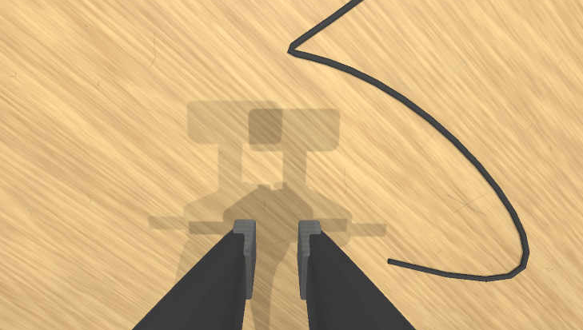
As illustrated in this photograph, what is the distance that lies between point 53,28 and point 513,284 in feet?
1.22

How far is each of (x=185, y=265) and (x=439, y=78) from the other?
0.733 ft

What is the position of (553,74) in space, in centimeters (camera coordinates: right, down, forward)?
(16.4, -5.7, 20.5)

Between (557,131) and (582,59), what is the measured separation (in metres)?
0.05

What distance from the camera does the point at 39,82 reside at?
7.68 inches

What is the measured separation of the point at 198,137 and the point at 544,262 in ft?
0.91

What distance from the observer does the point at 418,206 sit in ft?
0.77

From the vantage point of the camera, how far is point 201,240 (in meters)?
0.24

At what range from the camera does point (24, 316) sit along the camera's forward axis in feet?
0.85

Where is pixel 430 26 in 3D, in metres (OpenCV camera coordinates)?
(0.083, -0.083, 0.192)

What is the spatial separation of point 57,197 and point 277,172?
157mm

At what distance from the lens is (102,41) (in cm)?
18.8

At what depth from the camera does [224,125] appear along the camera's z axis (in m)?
0.21

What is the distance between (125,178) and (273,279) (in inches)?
5.24

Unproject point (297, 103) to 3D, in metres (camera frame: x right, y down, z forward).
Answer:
(0.004, -0.040, 0.205)

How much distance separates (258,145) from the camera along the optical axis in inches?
8.45

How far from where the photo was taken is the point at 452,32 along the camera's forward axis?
0.634 feet

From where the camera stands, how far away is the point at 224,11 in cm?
18.5
